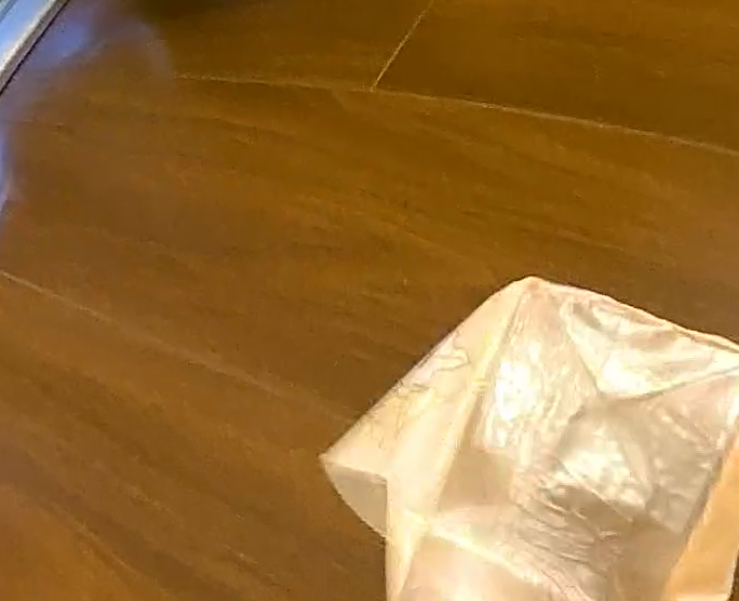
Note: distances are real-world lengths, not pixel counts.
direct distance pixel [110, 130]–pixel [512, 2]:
24 centimeters
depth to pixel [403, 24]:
37 centimeters
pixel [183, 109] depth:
42 centimeters
